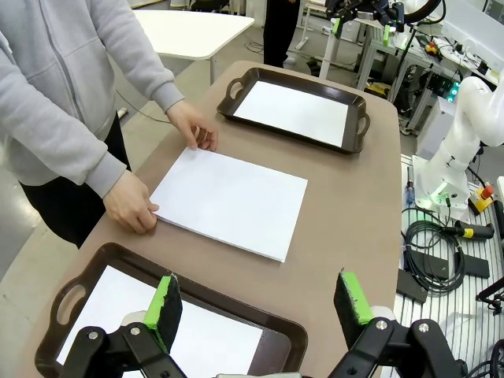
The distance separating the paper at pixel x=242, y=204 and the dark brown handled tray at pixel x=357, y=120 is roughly 45.5 centimeters.
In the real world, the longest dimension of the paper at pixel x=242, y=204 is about 29.4 centimeters.
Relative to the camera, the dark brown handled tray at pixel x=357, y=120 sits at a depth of 77.7 centimeters.
